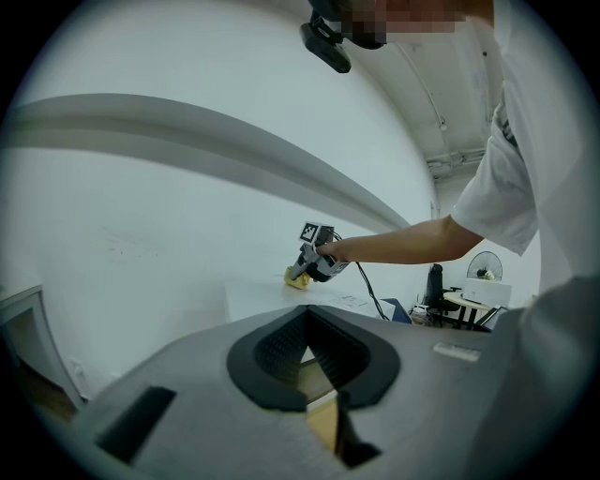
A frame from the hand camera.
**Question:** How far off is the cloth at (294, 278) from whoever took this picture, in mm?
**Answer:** Roughly 436 mm

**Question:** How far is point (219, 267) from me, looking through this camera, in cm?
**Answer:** Roughly 48.4 cm

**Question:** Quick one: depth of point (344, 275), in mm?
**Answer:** Roughly 866 mm

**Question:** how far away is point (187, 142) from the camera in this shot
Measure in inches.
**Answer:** Roughly 15.4 in

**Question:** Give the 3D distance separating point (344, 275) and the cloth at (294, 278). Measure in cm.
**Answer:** Roughly 52.9 cm

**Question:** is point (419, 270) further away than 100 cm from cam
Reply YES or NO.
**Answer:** YES

